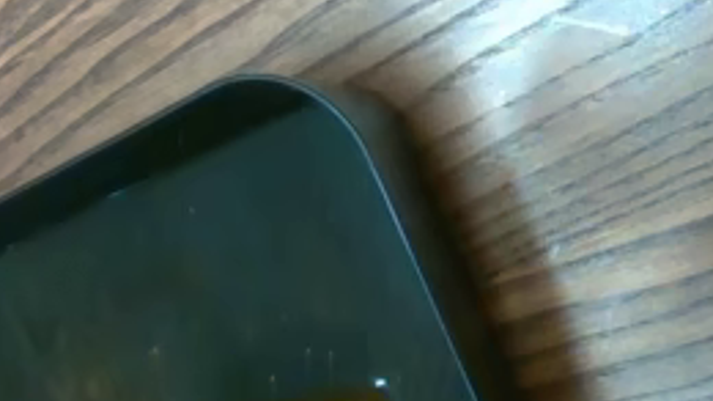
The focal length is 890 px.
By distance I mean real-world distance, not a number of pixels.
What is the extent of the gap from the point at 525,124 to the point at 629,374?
0.213 ft

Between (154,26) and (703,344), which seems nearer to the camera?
(703,344)

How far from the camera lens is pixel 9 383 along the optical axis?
278 mm

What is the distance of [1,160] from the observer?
262 millimetres

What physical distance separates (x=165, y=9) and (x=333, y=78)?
4.7 centimetres

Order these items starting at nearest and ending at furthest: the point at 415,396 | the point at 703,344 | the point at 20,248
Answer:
the point at 703,344 → the point at 415,396 → the point at 20,248

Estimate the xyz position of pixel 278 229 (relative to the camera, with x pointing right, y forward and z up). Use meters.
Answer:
(-0.019, 0.231, -0.008)

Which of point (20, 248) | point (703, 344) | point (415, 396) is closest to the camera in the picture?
point (703, 344)

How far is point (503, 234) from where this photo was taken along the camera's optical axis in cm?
21.1

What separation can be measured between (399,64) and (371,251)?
1.81 inches

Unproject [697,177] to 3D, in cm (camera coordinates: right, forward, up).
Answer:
(7.5, 19.0, 0.5)

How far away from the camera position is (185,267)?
0.244 m

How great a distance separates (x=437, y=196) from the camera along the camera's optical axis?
0.702ft

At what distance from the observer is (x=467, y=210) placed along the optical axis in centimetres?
21.3

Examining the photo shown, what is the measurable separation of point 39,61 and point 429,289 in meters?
0.128

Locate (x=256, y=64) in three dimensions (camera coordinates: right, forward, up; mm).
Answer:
(-24, 225, 33)

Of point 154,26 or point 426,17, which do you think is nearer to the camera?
point 426,17

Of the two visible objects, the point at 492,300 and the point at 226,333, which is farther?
the point at 226,333

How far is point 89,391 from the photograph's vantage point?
267 millimetres

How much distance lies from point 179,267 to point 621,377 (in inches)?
4.71

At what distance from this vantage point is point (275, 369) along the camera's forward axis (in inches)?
9.50

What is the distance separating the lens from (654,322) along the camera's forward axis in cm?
20.1

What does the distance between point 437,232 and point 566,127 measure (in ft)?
0.124
